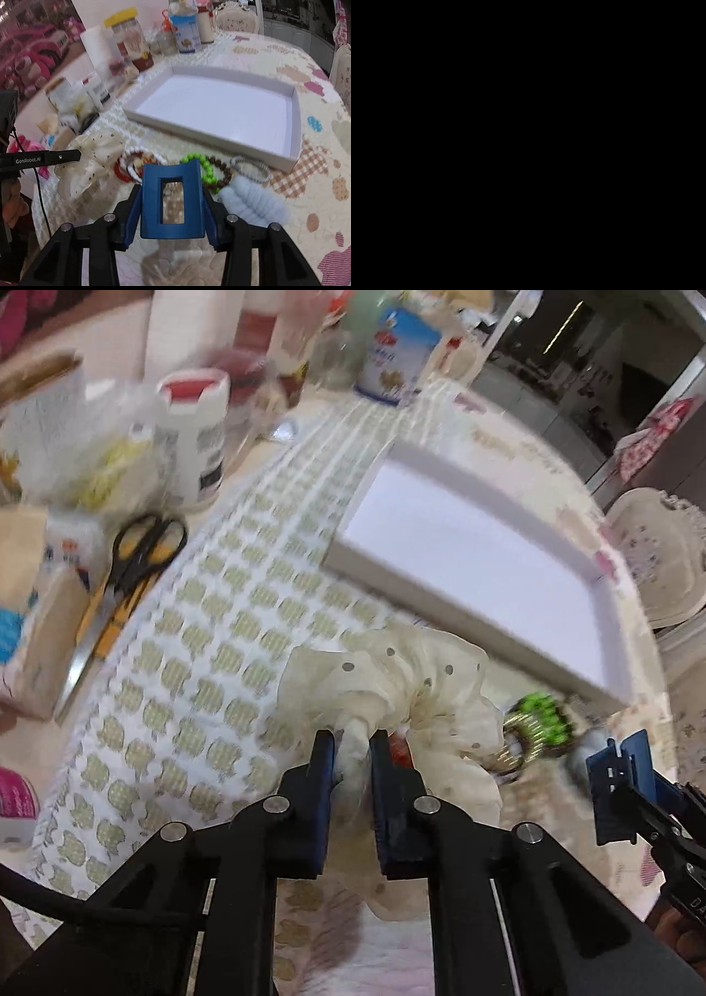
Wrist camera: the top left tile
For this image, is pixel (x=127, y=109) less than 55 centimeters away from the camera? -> yes
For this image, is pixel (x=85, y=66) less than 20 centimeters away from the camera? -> no
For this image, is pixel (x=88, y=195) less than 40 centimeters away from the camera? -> yes
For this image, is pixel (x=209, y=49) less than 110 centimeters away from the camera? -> yes
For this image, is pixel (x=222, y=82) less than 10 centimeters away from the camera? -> no
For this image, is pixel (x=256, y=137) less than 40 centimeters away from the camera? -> yes
